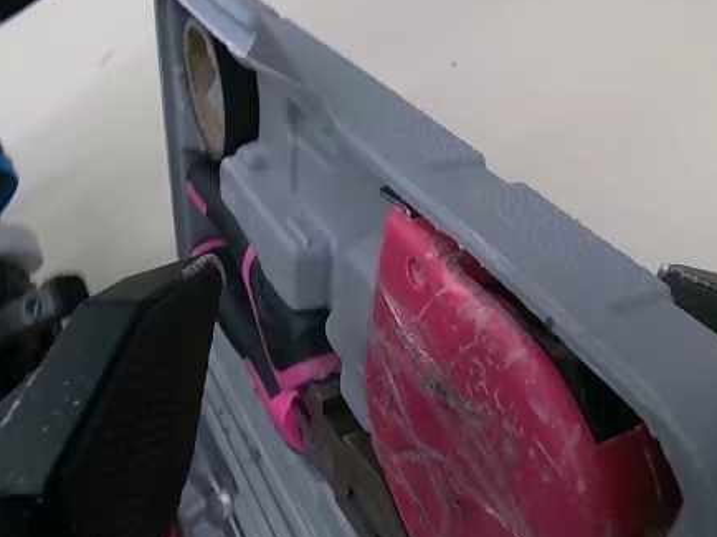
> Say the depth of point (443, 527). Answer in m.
0.101 m
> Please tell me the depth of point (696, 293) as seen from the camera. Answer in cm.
8.5 cm
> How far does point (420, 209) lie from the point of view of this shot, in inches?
3.4 in
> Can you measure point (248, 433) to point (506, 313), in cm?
12.4 cm
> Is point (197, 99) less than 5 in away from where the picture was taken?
no
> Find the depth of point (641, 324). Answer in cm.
6.5 cm
